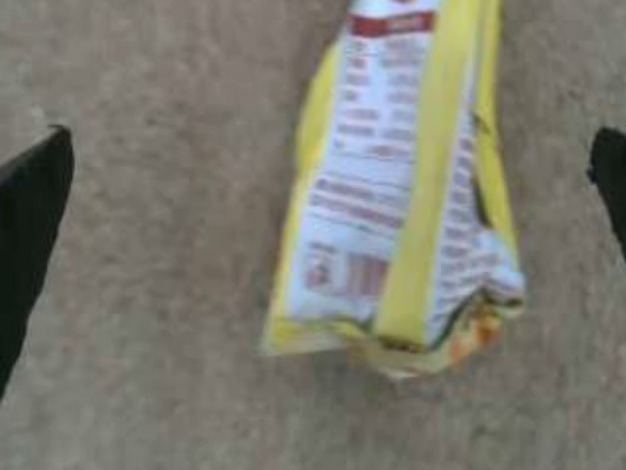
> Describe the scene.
A yellow and white package with blurry printed text lies on a plain brownish-grey surface. Dark gripper fingers are visible at the left and right edges of the photo.
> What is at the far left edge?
It is a dark, pointed gripper finger.
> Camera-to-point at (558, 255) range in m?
0.191
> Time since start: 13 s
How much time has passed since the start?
13 seconds have passed since the start.
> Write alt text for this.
A blurry view of a yellow and white packet lying on a brownish surface between two dark gripper fingers.
